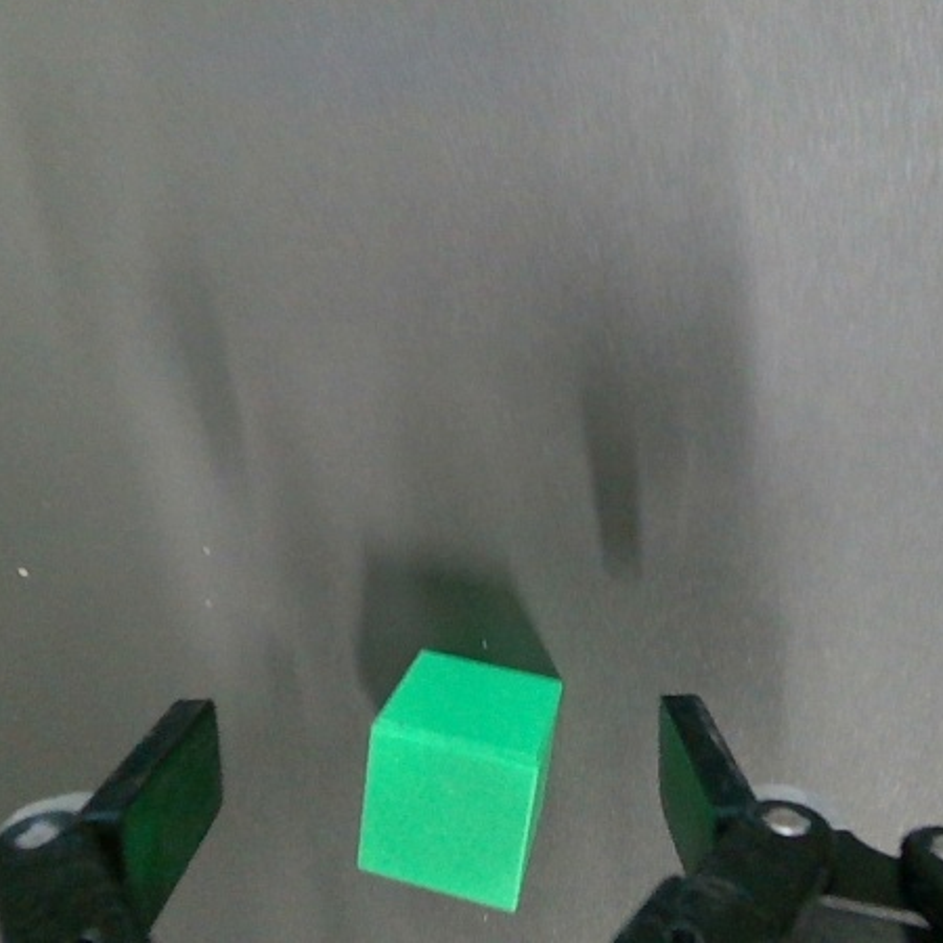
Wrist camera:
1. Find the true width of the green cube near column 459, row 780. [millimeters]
35 millimeters.
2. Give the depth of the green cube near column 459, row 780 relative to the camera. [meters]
0.158 meters.
